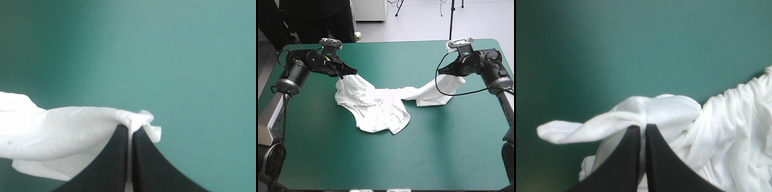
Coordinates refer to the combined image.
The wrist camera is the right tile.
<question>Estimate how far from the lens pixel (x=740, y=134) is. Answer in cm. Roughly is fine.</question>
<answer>approx. 28 cm</answer>
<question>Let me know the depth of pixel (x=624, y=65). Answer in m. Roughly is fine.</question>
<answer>approx. 0.32 m</answer>
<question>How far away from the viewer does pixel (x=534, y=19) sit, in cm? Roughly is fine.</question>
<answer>approx. 33 cm</answer>
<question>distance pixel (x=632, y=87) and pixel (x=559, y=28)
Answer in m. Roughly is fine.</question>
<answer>approx. 0.16 m</answer>
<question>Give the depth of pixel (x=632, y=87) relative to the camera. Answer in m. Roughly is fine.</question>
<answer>approx. 0.31 m</answer>
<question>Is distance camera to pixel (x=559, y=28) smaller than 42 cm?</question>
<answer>yes</answer>
